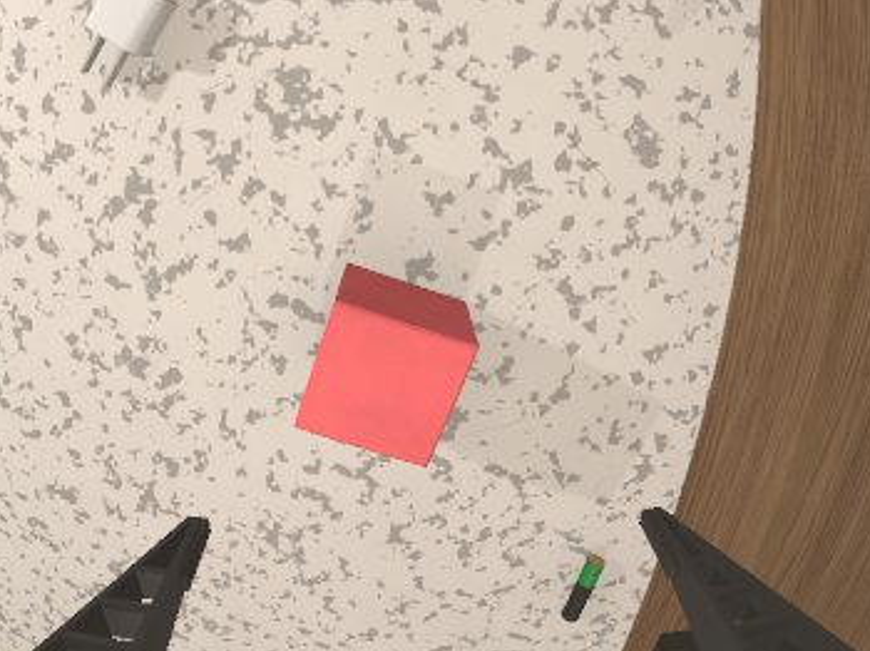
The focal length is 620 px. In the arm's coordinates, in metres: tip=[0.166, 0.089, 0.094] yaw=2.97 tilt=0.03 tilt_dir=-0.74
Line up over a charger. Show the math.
Charger: at (128, 21)
Spot straight below the gripper: (421, 384)
Error right in the image: about -0.109 m
Error up in the image: about 0.132 m
Image right, in the arm's axes = (cos(yaw), sin(yaw)) = (cos(2.97), sin(2.97)) = (-0.985, 0.171)
Image up, in the arm's axes = (-sin(yaw), cos(yaw)) = (-0.171, -0.985)
Move = error right * image right + error up * image up = -0.109 * (-0.985, 0.171) + 0.132 * (-0.171, -0.985) = (0.085, -0.149) m
New position = tip + move = (0.166, 0.089) + (0.085, -0.149) = (0.251, -0.060) m
Length of the move = sqrt(0.085^2 + (-0.149)^2) = 0.172 m
Already lined up (within 0.02 m)? 0.172 >= 0.02, so no
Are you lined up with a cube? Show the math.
Cube: at (389, 366)
Spot straight below the gripper: (421, 384)
Error right in the image: about -0.010 m
Error up in the image: about 0.007 m
Image right, in the arm's axes = (cos(yaw), sin(yaw)) = (cos(2.97), sin(2.97)) = (-0.985, 0.171)
Image up, in the arm's axes = (-sin(yaw), cos(yaw)) = (-0.171, -0.985)
Move = error right * image right + error up * image up = -0.010 * (-0.985, 0.171) + 0.007 * (-0.171, -0.985) = (0.009, -0.009) m
New position = tip + move = (0.166, 0.089) + (0.009, -0.009) = (0.175, 0.080) m
Length of the move = sqrt(0.009^2 + (-0.009)^2) = 0.013 m
Lined up (within 0.02 m)? 0.013 < 0.02, so yes
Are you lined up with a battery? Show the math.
Battery: at (582, 587)
Spot straight below the gripper: (421, 384)
Error right in the image: about 0.092 m
Error up in the image: about -0.144 m
Image right, in the arm's axes = (cos(yaw), sin(yaw)) = (cos(2.97), sin(2.97)) = (-0.985, 0.171)
Image up, in the arm's axes = (-sin(yaw), cos(yaw)) = (-0.171, -0.985)
Move = error right * image right + error up * image up = 0.092 * (-0.985, 0.171) + (-0.144) * (-0.171, -0.985) = (-0.066, 0.158) m
New position = tip + move = (0.166, 0.089) + (-0.066, 0.158) = (0.100, 0.247) m
Length of the move = sqrt((-0.066)^2 + 0.158^2) = 0.171 m
Lined up (within 0.02 m)? 0.171 >= 0.02, so no
